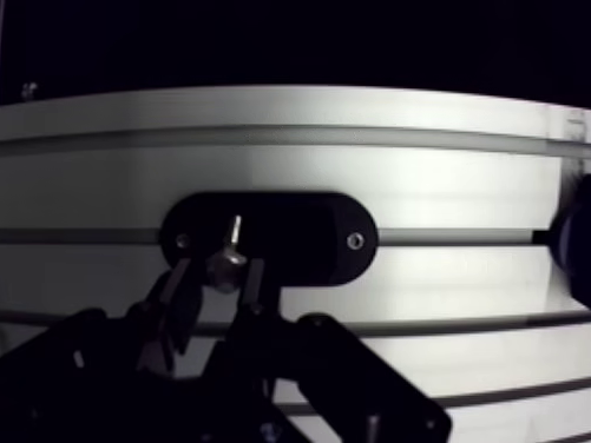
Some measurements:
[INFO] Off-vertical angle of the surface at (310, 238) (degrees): 87°
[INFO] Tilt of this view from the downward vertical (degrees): 9°
